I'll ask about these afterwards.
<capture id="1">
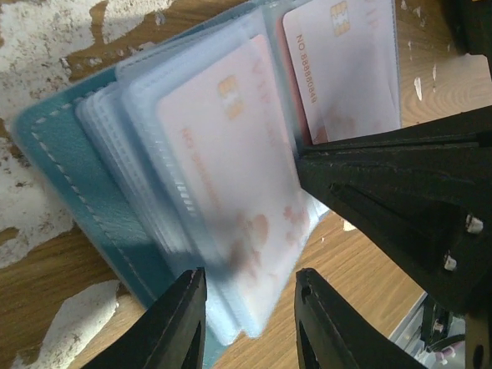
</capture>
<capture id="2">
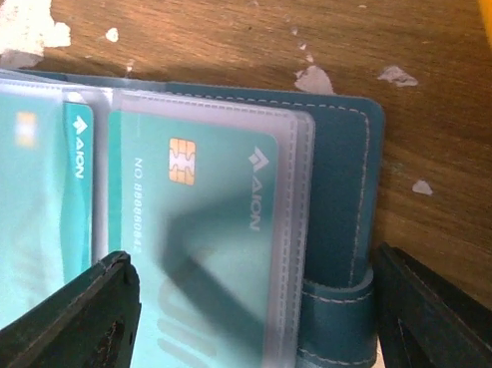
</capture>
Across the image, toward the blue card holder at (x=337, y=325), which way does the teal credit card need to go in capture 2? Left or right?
Right.

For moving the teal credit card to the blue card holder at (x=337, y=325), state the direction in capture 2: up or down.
Down.

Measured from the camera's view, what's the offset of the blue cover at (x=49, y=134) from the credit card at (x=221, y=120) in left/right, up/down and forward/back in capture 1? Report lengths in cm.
3.7 cm to the left, 0.6 cm down, 2.1 cm back.

